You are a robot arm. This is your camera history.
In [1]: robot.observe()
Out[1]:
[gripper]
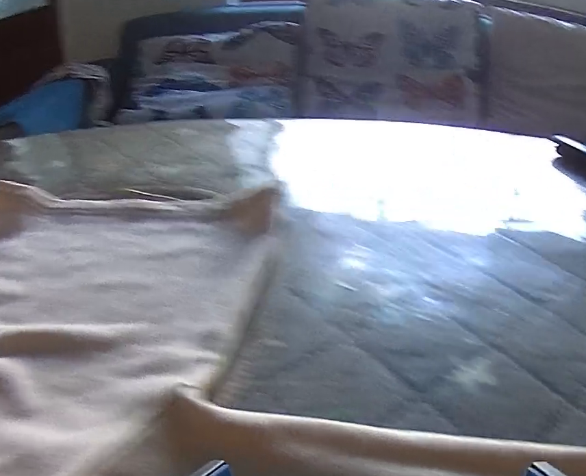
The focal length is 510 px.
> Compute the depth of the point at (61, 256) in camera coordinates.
The point at (61, 256) is at a depth of 34.2 cm.
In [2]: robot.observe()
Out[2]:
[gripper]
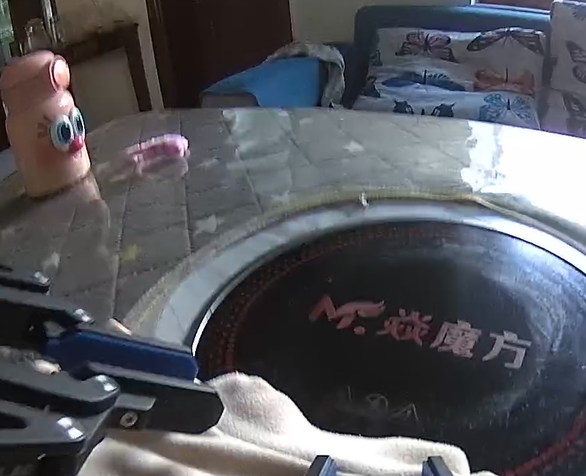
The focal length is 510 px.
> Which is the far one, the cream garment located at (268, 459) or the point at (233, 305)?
Between the cream garment located at (268, 459) and the point at (233, 305), the more distant from the lens is the point at (233, 305).
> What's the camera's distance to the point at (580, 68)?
The z-distance from the camera to the point at (580, 68) is 139.3 cm.
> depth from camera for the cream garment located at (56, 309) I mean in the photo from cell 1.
The estimated depth of the cream garment located at (56, 309) from the camera is 28.7 cm.
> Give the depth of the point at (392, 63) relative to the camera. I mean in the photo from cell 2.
The distance between the lens and the point at (392, 63) is 170.5 cm.
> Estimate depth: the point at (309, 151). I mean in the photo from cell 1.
The depth of the point at (309, 151) is 48.4 cm.
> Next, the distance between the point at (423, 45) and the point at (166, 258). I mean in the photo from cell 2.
In the real scene, the point at (423, 45) and the point at (166, 258) are separated by 158.0 cm, point to point.
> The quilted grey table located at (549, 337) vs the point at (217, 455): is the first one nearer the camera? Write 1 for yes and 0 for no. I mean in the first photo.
0
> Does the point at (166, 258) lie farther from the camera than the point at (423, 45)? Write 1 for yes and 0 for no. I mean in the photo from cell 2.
0
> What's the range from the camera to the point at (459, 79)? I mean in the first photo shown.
The point at (459, 79) sits 161.0 cm from the camera.
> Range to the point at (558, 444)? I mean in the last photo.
In camera coordinates, the point at (558, 444) has a depth of 16.8 cm.
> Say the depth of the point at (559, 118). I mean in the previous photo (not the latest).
Seen from the camera, the point at (559, 118) lies at a depth of 153.5 cm.
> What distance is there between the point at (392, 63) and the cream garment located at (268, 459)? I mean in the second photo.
The point at (392, 63) and the cream garment located at (268, 459) sit about 173.4 cm from each other.
